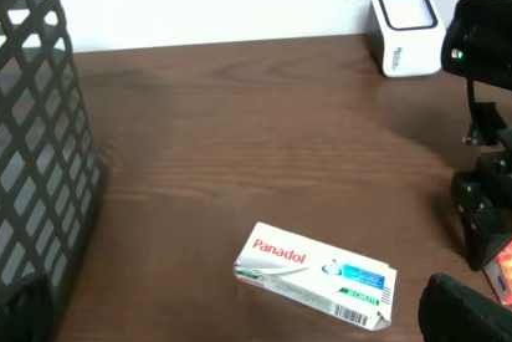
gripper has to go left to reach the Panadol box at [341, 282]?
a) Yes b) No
b
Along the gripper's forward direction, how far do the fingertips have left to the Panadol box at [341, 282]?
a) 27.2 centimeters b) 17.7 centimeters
b
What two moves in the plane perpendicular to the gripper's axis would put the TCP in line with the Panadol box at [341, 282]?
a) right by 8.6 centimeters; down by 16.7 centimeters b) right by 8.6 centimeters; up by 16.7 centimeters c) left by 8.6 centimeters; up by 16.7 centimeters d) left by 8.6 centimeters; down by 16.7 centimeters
a
